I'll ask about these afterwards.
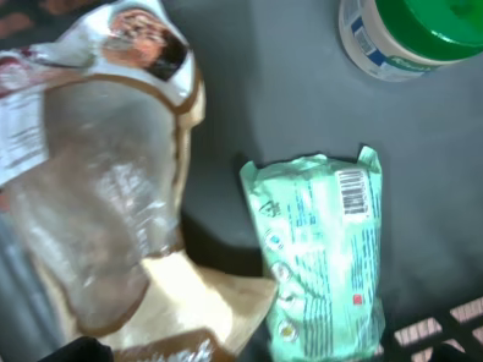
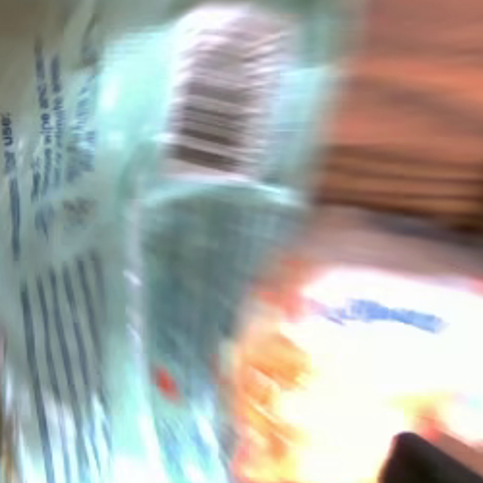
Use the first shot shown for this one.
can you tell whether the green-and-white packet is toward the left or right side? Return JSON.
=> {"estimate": "right"}
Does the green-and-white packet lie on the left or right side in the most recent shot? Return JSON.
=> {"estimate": "left"}
